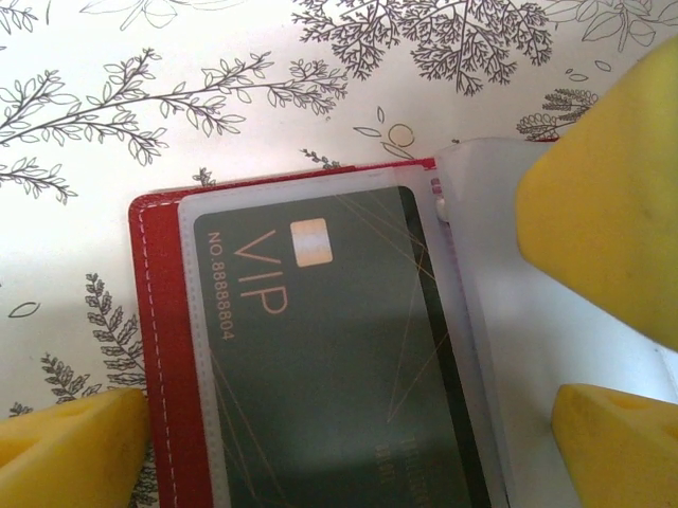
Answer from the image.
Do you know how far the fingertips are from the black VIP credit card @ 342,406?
Distance is 0.1 inches.
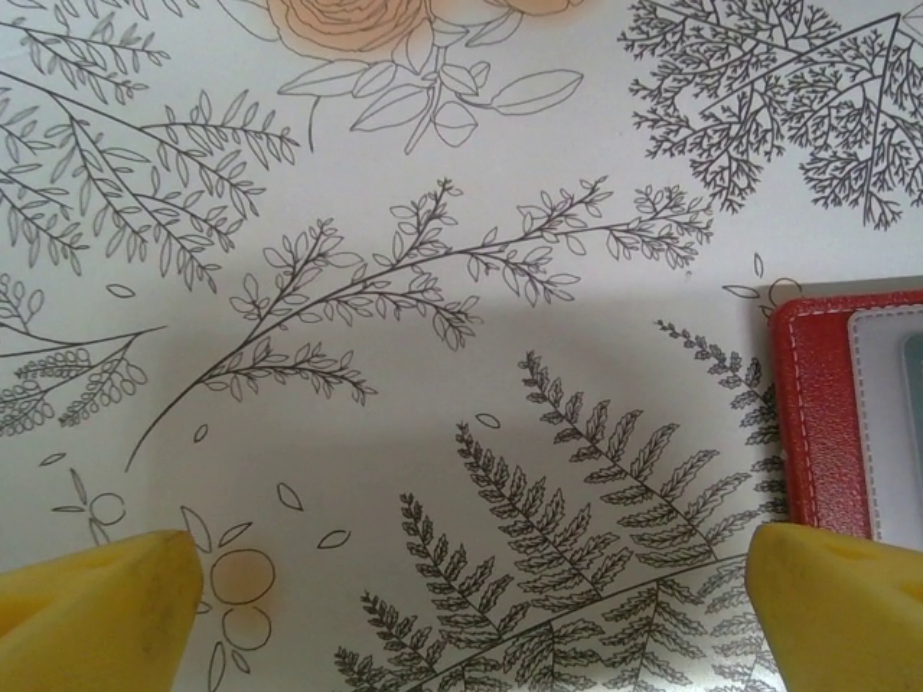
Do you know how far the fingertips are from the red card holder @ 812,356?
Distance is 3.0 inches.
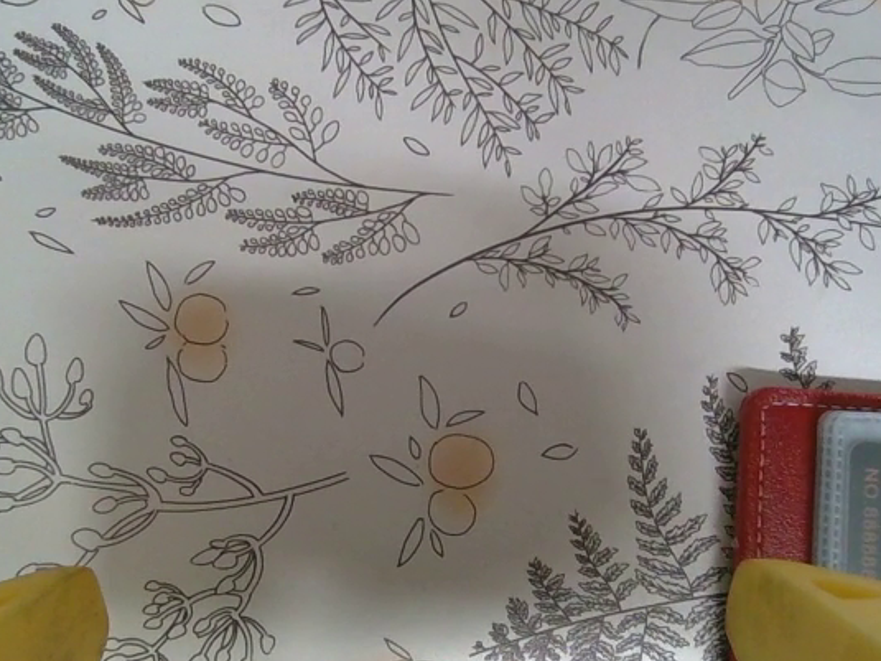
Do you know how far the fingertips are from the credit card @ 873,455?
Distance is 3.5 inches.
